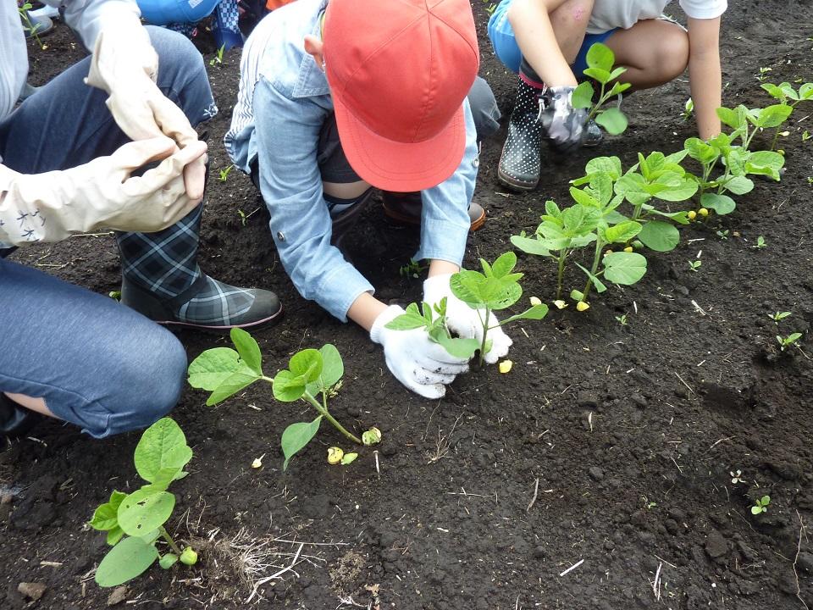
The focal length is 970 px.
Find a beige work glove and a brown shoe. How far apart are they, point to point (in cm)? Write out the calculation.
Beige work glove: at (141, 91), depth ≈ 119.0 cm
Brown shoe: at (412, 209), depth ≈ 149.1 cm
Difference in the image plane ≈ 35.5 cm
Depth difference = 149.1 − 119.0 = 30.1 cm
Total distance = √(difference in the image plane² + depth difference²) = √(35.5² + 30.1²) = 46.5 cm
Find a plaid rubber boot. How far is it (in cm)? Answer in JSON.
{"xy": [185, 283], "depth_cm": 135.4}
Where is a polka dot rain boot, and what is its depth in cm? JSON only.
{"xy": [522, 141], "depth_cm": 161.3}
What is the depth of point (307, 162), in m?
1.29
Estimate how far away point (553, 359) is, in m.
1.29
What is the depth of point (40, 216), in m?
1.07
